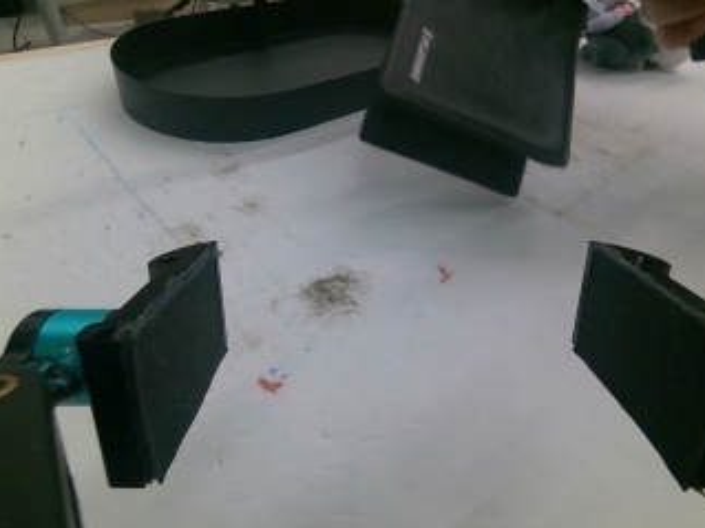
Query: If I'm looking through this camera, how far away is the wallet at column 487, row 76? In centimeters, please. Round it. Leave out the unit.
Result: 22
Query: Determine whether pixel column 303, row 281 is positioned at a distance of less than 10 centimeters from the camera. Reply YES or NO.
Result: NO
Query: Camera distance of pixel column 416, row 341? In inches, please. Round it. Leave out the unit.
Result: 8
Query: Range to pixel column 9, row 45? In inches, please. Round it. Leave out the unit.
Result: 69
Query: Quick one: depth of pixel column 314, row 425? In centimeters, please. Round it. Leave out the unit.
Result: 17
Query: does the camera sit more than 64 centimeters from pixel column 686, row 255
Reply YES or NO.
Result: NO
